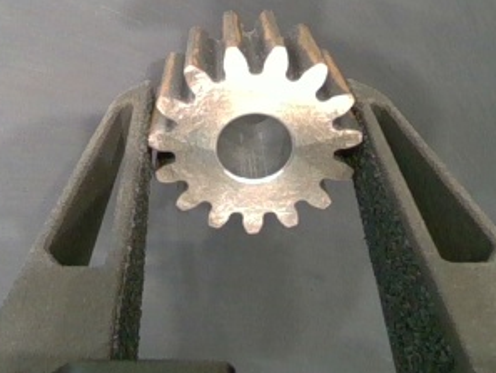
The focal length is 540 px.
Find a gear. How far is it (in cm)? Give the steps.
Position in the image: (249, 134)
Edges: (158, 101), (356, 144)
Apparent size = sqrt((356 - 158)**2 + (144 - 101)**2) = 203 px
Actual size ~ 3.9 cm
Distance = focal length * actual size / apparent size = 540 * 3.9 / 203 = 10.4 cm
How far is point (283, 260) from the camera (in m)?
0.191
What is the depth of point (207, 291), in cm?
19.7
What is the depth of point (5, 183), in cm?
19.3
